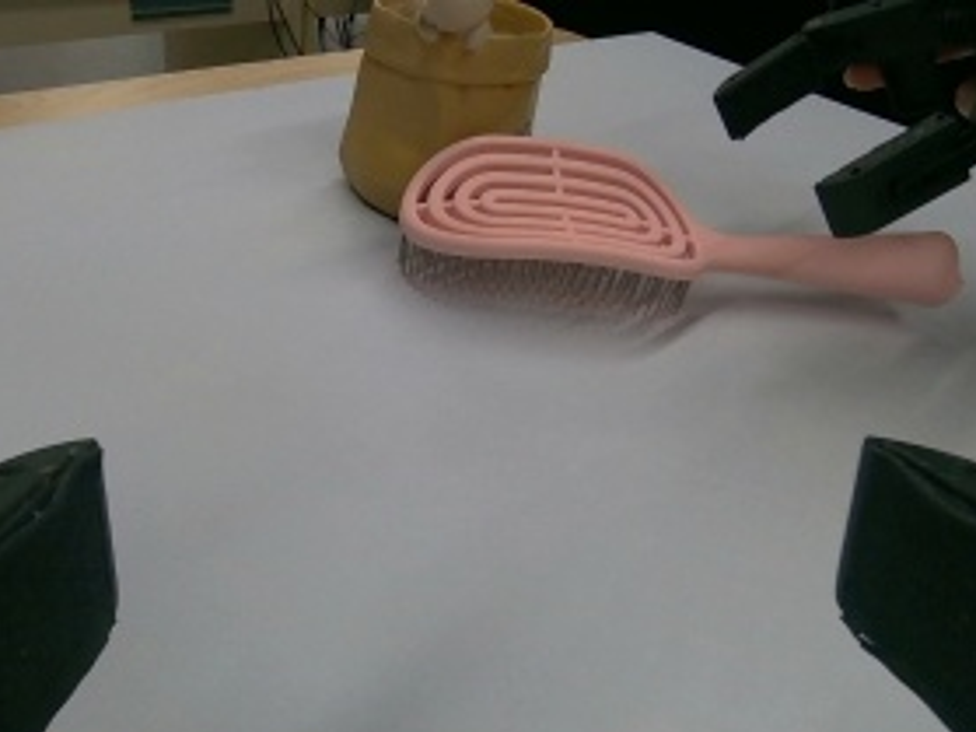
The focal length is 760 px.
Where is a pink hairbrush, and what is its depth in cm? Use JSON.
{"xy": [547, 225], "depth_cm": 26.4}
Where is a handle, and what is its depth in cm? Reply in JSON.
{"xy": [897, 267], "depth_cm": 29.4}
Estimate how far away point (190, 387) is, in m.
0.233
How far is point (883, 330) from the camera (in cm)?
31.4
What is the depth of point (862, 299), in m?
0.331
